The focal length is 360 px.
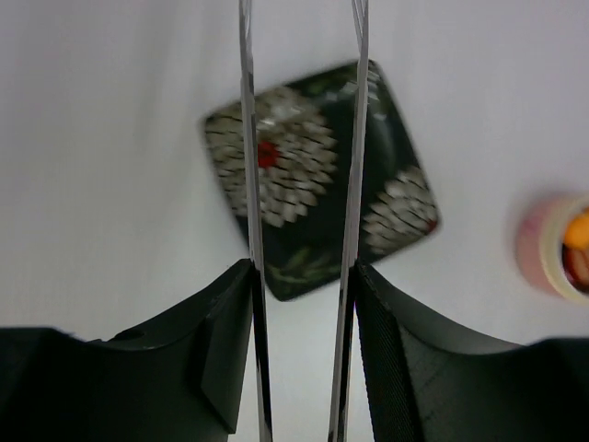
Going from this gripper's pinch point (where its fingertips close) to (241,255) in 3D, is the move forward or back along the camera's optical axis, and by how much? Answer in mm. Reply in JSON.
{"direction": "forward", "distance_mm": 208}

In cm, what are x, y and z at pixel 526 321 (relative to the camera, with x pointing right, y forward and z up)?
(26.1, 40.7, -11.5)

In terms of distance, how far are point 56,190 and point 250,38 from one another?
0.784ft

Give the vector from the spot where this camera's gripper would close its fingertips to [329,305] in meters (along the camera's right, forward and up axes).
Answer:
(0.031, 0.221, -0.067)

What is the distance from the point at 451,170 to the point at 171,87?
0.307 m

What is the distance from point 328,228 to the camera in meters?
0.363

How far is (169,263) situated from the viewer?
345 mm

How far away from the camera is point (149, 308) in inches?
13.43

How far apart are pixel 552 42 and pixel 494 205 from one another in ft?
0.693

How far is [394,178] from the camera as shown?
1.223 feet

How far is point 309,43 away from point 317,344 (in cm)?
31.2

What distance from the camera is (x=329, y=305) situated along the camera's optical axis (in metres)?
0.370

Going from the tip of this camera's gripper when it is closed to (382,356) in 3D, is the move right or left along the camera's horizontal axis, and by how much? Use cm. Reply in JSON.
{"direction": "right", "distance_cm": 2.1}

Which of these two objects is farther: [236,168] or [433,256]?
[433,256]

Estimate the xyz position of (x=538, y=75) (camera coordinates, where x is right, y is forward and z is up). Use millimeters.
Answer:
(282, 419, 171)

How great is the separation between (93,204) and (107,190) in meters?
0.019

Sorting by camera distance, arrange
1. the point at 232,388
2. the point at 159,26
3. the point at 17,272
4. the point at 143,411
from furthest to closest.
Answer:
the point at 159,26, the point at 17,272, the point at 232,388, the point at 143,411

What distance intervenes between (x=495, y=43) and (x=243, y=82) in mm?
295

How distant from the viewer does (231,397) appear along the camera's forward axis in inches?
4.21

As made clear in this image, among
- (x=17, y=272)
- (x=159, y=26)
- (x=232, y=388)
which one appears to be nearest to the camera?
(x=232, y=388)

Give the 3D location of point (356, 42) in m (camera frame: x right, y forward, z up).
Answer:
(0.062, 0.383, 0.192)

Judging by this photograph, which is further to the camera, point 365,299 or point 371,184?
point 371,184

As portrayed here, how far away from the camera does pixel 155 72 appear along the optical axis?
0.348 metres

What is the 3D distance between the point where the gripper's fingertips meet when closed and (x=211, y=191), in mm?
228

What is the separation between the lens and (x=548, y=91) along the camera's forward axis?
0.420 m

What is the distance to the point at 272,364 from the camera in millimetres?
359

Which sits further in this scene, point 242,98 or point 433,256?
point 433,256
